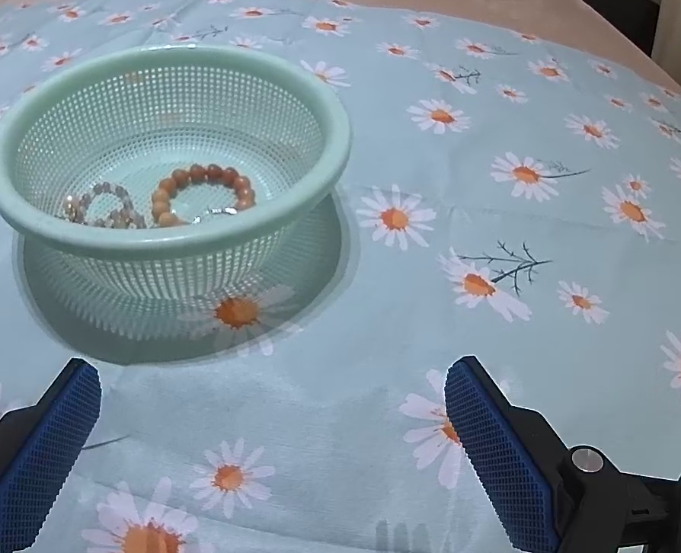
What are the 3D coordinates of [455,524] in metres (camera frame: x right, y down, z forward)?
(0.057, 0.115, 0.193)

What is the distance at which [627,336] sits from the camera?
0.872ft

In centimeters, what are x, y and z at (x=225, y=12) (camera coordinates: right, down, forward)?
(-14.5, -35.3, 54.3)

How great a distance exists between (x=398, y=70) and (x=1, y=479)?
0.497m

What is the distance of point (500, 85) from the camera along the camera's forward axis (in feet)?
1.576

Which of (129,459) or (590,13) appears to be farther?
(590,13)

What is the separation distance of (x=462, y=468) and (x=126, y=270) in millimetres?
184

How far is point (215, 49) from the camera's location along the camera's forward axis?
30.0cm

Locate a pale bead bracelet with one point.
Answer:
(109, 205)

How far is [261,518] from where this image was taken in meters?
0.187

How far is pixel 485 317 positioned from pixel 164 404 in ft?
0.600

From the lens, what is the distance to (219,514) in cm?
18.5

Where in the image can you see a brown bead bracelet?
[202,190]

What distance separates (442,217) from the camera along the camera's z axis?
1.058 ft

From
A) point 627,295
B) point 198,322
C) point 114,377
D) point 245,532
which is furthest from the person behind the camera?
point 627,295

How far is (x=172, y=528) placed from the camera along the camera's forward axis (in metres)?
0.178

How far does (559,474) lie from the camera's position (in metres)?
0.072

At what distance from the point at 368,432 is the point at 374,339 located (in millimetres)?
53
